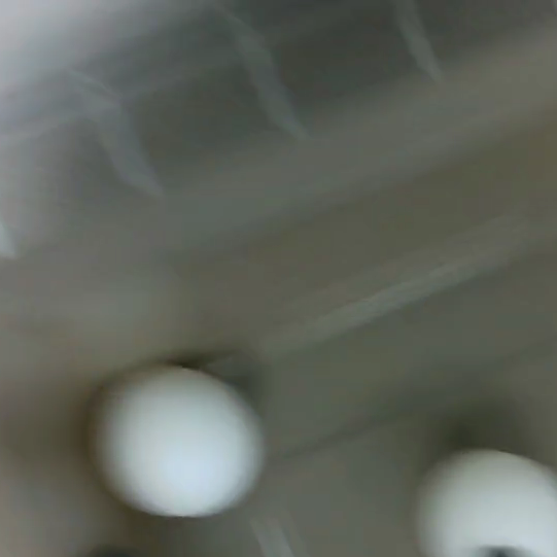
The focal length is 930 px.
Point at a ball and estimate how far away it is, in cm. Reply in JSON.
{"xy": [178, 444], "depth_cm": 24.2}
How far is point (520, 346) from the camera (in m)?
0.292
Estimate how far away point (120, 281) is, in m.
0.276
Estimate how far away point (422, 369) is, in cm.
28.7
